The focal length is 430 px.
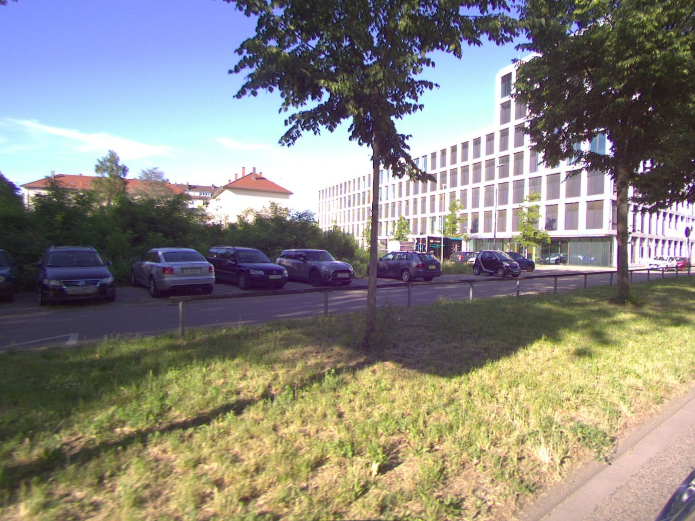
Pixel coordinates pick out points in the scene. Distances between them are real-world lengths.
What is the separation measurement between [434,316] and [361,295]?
7.06 metres

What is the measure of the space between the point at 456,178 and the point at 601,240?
22201mm

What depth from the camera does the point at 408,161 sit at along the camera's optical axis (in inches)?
272

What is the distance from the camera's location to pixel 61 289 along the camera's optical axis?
11.4 meters

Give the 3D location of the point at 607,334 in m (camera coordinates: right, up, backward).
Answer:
(4.38, -1.19, -7.11)

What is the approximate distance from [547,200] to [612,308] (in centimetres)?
4228

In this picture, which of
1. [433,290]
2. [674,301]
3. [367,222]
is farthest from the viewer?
[367,222]

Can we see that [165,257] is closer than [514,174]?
Yes

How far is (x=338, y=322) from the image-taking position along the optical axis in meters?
8.02

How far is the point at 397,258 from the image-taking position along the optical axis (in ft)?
71.1

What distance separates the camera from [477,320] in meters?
8.14

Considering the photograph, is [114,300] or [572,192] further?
[572,192]

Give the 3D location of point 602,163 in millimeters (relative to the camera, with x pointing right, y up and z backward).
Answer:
(7899, 2891, -13037)

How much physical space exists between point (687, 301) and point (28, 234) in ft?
72.1

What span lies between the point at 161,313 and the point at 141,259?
5.60 m

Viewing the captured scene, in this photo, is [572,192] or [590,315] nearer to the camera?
[590,315]

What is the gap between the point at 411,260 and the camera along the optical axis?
2061 cm

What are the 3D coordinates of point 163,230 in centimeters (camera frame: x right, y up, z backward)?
(-949, 148, -2263)

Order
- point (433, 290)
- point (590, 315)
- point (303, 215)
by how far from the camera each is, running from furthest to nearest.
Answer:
point (303, 215), point (433, 290), point (590, 315)

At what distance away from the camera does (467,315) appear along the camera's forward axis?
861cm

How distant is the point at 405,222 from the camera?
2677 inches

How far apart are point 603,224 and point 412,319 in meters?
43.2

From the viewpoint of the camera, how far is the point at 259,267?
15.6 metres
